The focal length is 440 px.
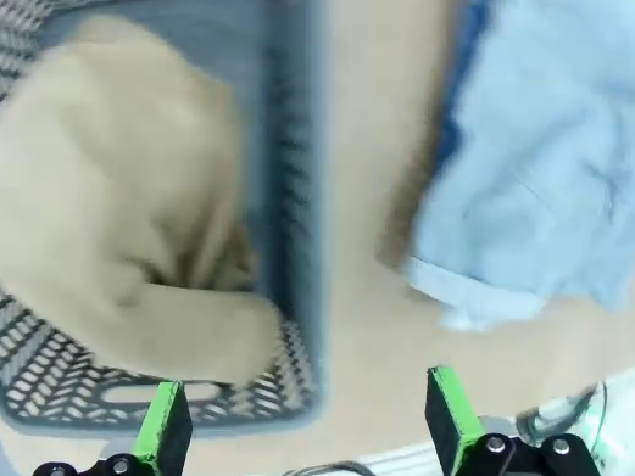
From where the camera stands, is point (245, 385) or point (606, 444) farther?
point (606, 444)

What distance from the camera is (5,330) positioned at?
9.60 inches

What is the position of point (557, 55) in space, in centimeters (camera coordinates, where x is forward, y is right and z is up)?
(29.7, 19.5, 14.6)

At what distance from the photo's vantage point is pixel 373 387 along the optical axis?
407 millimetres

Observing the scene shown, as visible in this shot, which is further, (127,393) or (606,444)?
(606,444)

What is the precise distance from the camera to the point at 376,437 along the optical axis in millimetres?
424

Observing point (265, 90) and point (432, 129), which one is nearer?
point (265, 90)

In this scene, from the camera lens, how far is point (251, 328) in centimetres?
25.9

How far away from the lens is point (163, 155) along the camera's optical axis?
211 mm

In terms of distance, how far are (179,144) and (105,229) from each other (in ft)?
0.22

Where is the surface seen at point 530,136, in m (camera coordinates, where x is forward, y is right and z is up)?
(0.312, 0.167, 0.079)

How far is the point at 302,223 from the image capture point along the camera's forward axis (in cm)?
26.1

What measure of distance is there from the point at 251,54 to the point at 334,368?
0.920 feet

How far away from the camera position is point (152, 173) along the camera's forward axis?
20.6 centimetres

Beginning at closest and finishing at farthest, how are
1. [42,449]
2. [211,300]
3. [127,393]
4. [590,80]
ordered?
[211,300]
[127,393]
[590,80]
[42,449]

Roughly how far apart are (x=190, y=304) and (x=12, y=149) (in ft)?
0.41

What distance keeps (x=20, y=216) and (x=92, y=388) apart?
0.579 ft

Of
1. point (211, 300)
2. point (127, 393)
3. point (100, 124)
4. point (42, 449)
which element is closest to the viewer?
point (100, 124)

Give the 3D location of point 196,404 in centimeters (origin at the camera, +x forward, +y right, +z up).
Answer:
(27.2, -7.9, -11.1)

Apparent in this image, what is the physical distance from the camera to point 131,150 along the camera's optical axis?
20.0cm

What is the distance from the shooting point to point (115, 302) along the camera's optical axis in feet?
0.58

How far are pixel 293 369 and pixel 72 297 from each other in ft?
0.54

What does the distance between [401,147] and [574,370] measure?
351mm
